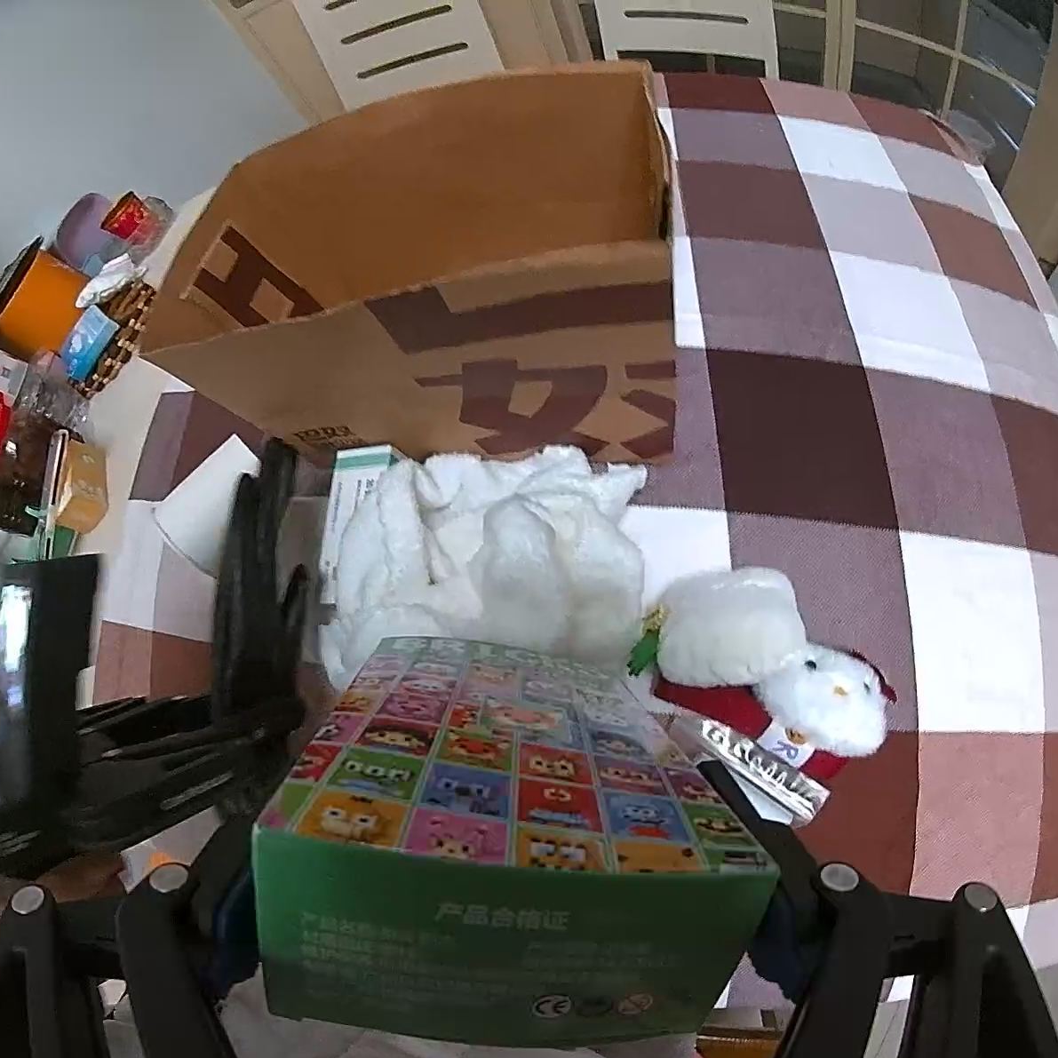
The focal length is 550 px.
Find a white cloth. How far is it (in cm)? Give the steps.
Position in the image: (430, 559)
Edges: (338, 576), (638, 550)
Size in pixels = sqrt((638 - 338)^2 + (576 - 550)^2) = 301 px
Real size: about 14.3 cm
Depth = focal length * real size / size in pixels = 550 * 14.3 / 301 = 26.1 cm
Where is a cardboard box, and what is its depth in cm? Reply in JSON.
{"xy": [489, 852], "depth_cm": 7.2}
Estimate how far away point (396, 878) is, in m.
0.068
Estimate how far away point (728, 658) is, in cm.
20.4
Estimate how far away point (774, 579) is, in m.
0.214
